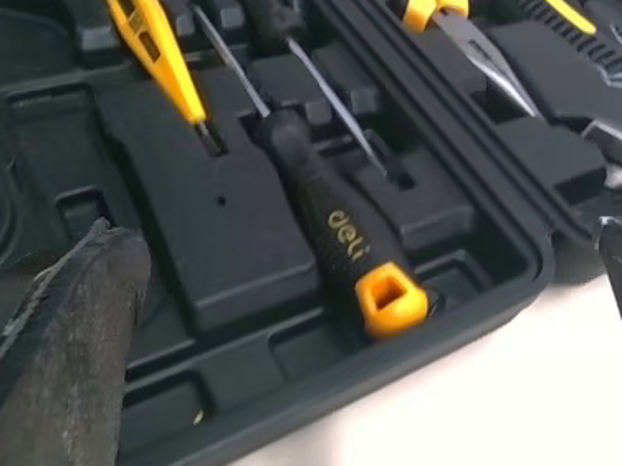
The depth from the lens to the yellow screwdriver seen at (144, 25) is 23.0 centimetres.
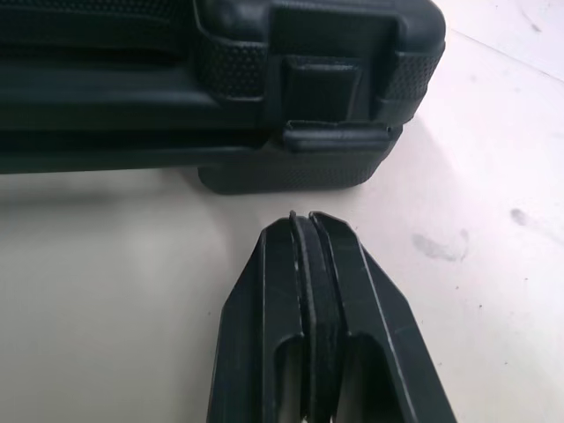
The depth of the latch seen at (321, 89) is 7.6 centimetres.
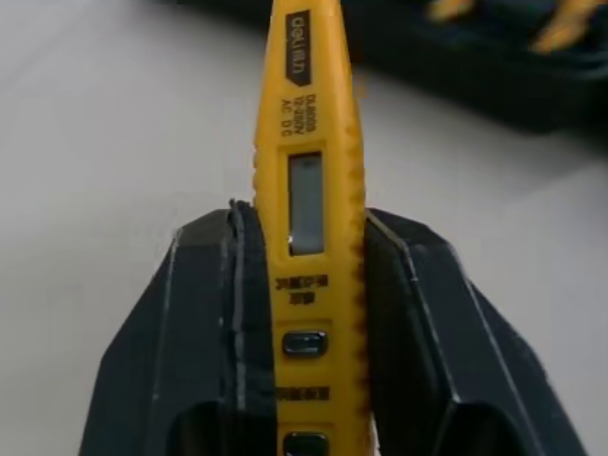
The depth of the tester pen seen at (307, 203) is 8.6 centimetres.
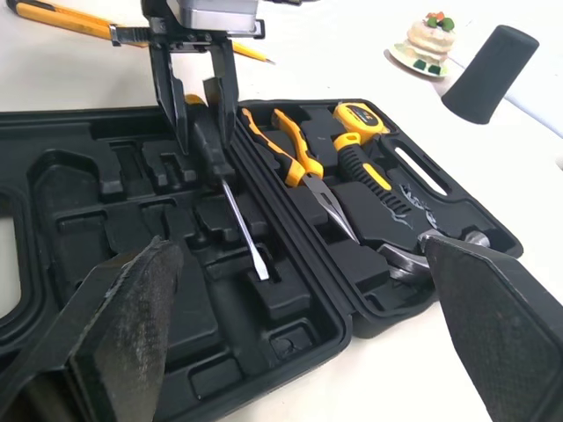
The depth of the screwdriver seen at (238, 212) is 23.5 centimetres.
